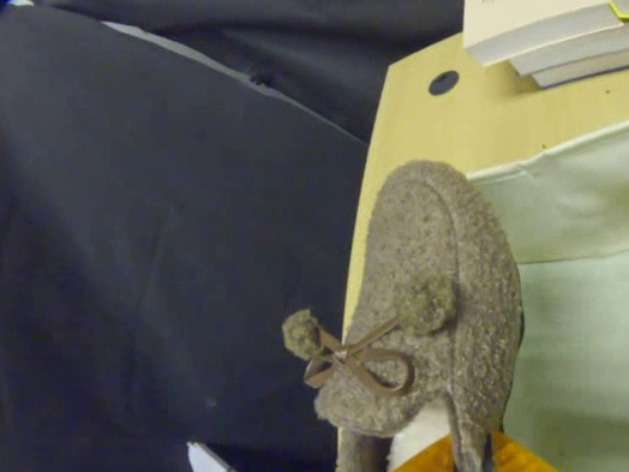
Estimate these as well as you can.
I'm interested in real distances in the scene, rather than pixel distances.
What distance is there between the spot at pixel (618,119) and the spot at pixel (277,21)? about 23.7 in
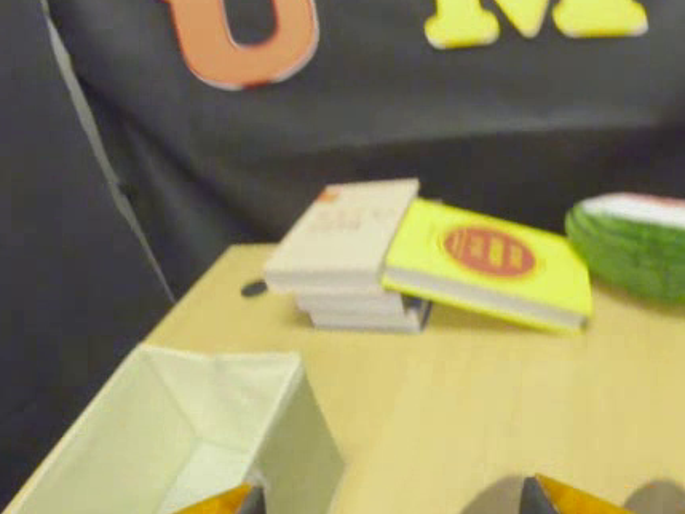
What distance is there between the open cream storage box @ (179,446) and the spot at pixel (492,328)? about 15.7 in
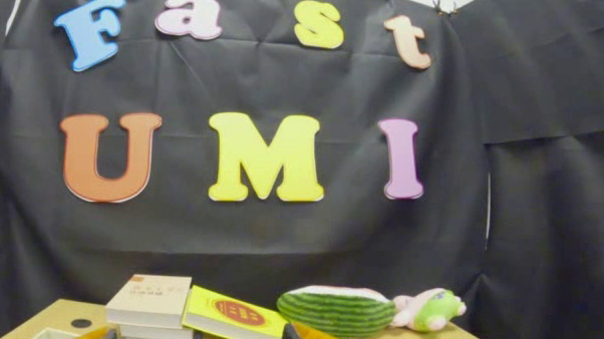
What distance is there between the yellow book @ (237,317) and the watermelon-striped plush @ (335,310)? about 8.7 in
